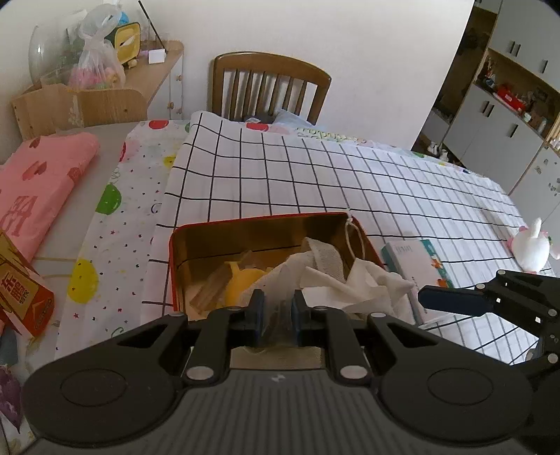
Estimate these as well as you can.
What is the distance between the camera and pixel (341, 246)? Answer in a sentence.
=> Pixel (341, 246) has a depth from the camera of 27.2 centimetres.
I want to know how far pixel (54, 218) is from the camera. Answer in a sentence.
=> Pixel (54, 218) lies at roughly 25.0 centimetres from the camera.
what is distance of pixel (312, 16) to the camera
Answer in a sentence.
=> From the lens, pixel (312, 16) is about 76.9 centimetres away.
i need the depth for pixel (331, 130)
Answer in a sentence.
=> The distance between the lens and pixel (331, 130) is 123.0 centimetres.
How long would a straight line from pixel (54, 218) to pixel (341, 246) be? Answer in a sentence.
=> The distance separating pixel (54, 218) and pixel (341, 246) is roughly 36.1 centimetres.
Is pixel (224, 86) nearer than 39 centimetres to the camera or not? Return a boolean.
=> false
